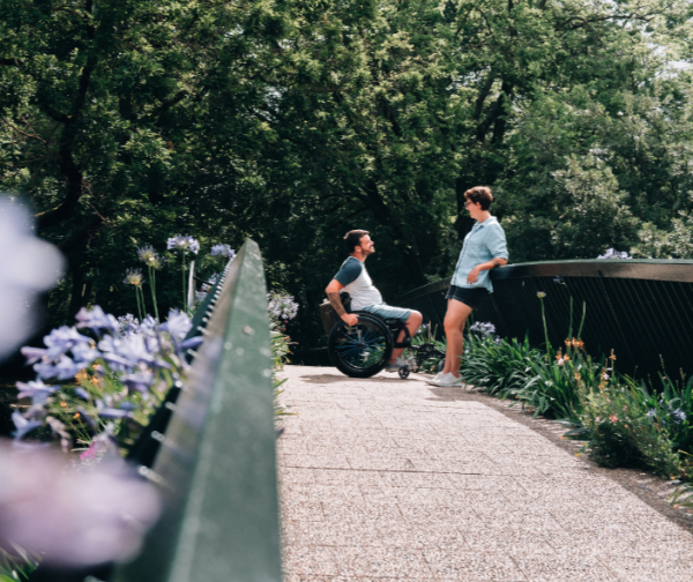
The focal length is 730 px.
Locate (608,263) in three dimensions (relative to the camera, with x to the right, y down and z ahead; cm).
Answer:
(197, -20, 550)

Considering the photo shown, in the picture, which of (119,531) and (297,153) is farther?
(297,153)

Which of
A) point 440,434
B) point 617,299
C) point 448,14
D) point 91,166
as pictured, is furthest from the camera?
point 448,14

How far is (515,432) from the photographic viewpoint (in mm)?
4680

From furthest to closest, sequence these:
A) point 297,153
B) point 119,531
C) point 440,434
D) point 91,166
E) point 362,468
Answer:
1. point 297,153
2. point 91,166
3. point 440,434
4. point 362,468
5. point 119,531

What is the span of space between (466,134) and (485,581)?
20536 mm

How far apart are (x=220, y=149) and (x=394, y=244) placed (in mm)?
7256

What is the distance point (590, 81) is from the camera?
2277 cm

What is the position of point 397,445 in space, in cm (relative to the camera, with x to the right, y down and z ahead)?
(29, 87, 414)

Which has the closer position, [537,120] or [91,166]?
[91,166]

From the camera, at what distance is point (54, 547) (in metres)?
1.13

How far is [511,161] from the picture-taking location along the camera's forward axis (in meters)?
22.1

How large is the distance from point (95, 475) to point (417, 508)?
2177 millimetres

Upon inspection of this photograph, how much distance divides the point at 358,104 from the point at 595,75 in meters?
8.83

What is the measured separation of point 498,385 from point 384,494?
3.69 metres

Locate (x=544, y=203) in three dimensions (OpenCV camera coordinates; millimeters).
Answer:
(4988, -2196, 18438)

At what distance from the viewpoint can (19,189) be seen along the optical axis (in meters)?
16.0

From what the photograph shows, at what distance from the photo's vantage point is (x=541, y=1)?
23.0 m

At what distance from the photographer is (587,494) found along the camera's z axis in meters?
3.38

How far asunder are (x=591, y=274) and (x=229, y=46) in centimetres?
1180

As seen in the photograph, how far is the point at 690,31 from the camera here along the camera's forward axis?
78.3 feet

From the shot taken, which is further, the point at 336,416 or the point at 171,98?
the point at 171,98

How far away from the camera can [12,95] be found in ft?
45.9
